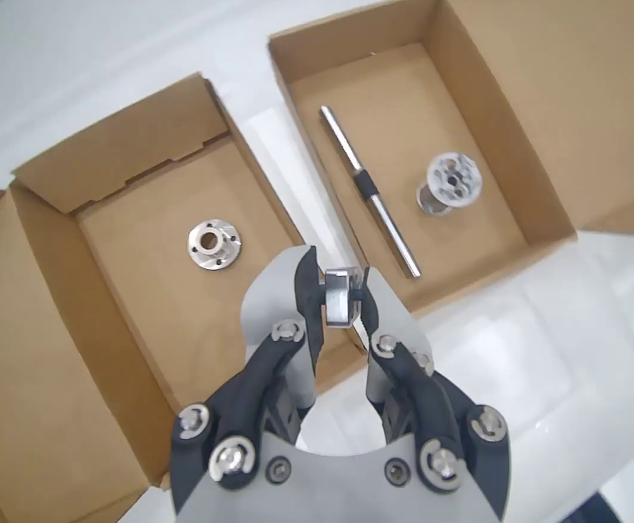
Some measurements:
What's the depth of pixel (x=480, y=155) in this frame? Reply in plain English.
The depth is 34.6 cm.
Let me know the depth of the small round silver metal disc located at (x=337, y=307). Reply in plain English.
That's 12.2 cm.
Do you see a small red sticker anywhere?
no
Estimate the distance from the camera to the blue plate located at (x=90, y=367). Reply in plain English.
The camera can't see the blue plate from here.
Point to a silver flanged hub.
(x=450, y=184)
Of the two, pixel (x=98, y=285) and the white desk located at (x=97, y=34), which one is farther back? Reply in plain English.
The white desk located at (x=97, y=34), it's more distant.
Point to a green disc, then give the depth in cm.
The camera can't see the green disc from here.
